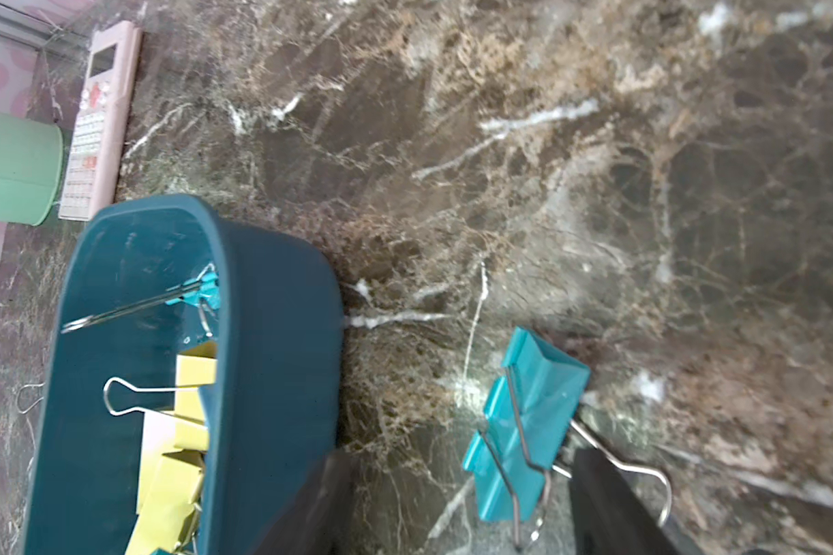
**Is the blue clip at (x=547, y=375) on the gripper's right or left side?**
Right

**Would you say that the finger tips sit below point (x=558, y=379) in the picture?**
Yes

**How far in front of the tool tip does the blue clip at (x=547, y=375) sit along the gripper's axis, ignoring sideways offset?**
0.040 m

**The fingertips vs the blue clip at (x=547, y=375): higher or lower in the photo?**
Lower

